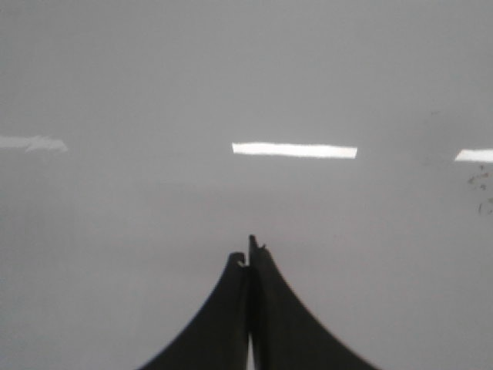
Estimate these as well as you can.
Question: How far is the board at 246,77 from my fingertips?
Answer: approx. 36.3 cm

